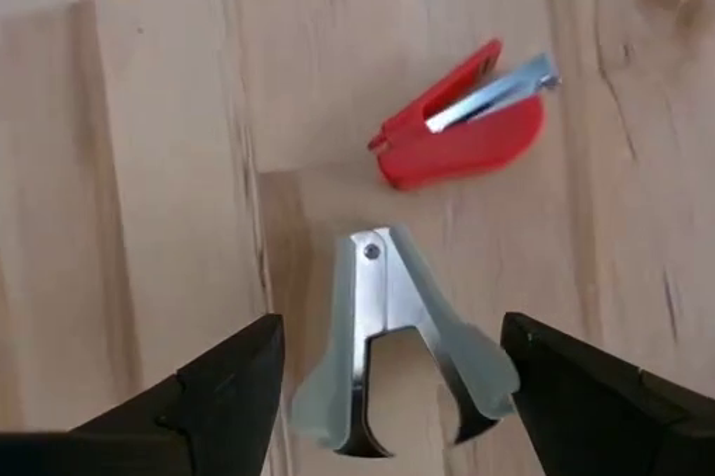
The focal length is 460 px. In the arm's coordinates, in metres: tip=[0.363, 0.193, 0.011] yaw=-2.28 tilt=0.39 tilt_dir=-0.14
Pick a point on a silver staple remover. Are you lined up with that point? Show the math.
Silver staple remover: at (374, 298)
Where the gripper would land: (398, 330)
Gap right in the image ≈ -0.004 m
Gap up in the image ≈ 0.010 m
Image right, in the arm's axes = (cos(yaw), sin(yaw)) = (cos(-2.28), sin(-2.28)) = (-0.651, -0.759)
Image up, in the arm's axes = (-sin(yaw), cos(yaw)) = (0.759, -0.651)
Move = gap right * image right + gap up * image up = -0.004 * (-0.651, -0.759) + 0.010 * (0.759, -0.651) = (0.010, -0.003) m
Goal = tip + move = (0.363, 0.193) + (0.010, -0.003) = (0.373, 0.190) m
Length of the move = sqrt(0.010^2 + (-0.003)^2) = 0.010 m
Lined up (within 0.02 m)? 0.010 < 0.02, so yes
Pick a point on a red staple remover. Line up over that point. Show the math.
Red staple remover: at (462, 120)
Where the gripper would land: (398, 330)
Gap right in the image ≈ 0.015 m
Gap up in the image ≈ 0.051 m
Image right, in the arm's axes = (cos(yaw), sin(yaw)) = (cos(-2.28), sin(-2.28)) = (-0.651, -0.759)
Image up, in the arm's axes = (-sin(yaw), cos(yaw)) = (0.759, -0.651)
Move = gap right * image right + gap up * image up = 0.015 * (-0.651, -0.759) + 0.051 * (0.759, -0.651) = (0.029, -0.045) m
Goal = tip + move = (0.363, 0.193) + (0.029, -0.045) = (0.392, 0.148) m
Length of the move = sqrt(0.029^2 + (-0.045)^2) = 0.054 m
Lined up already (within 0.02 m)? 0.054 >= 0.02, so no
